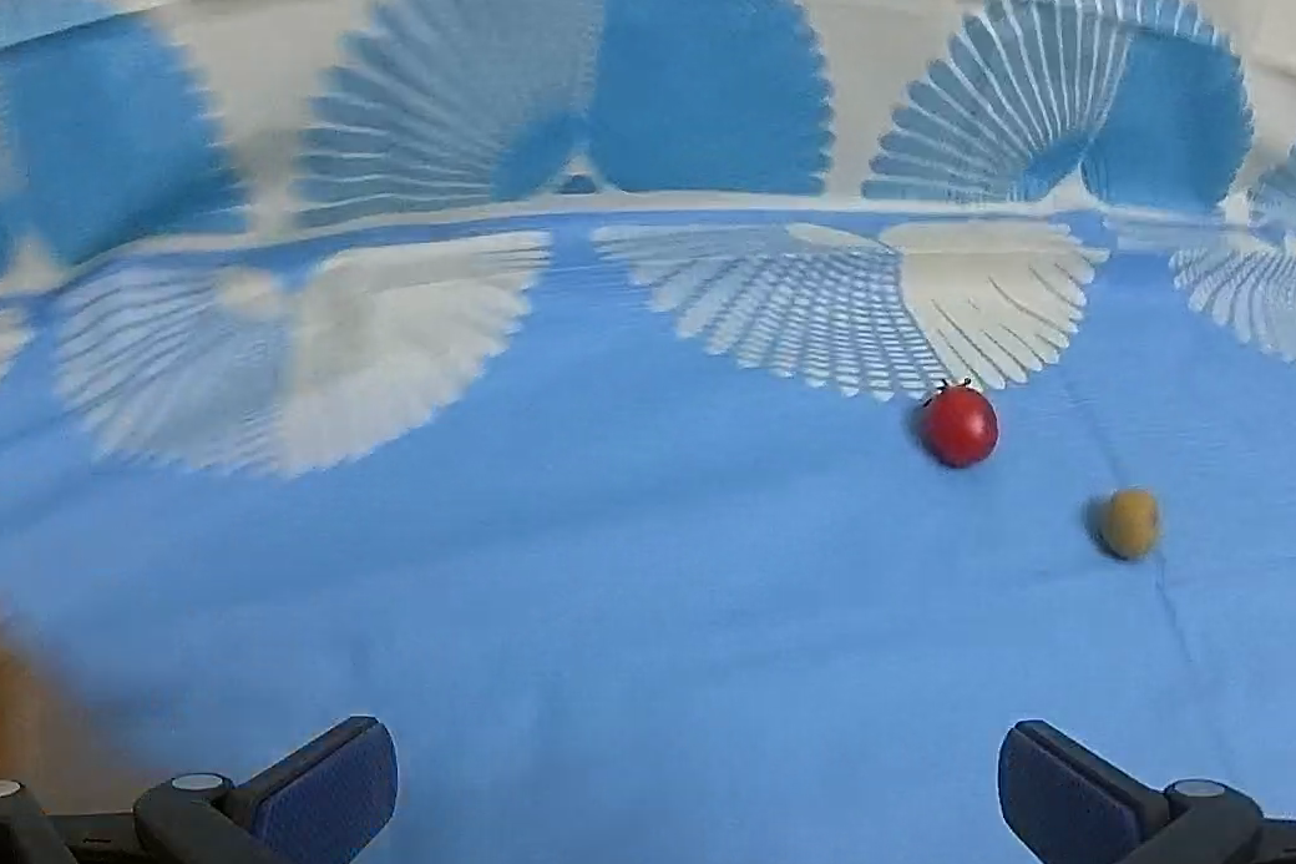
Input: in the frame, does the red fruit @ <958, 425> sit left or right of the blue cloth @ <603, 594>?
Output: Right
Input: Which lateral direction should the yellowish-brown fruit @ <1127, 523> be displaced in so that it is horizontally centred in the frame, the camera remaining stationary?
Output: Left
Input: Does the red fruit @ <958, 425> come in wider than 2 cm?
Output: Yep
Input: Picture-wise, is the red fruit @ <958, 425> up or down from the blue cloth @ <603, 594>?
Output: Up
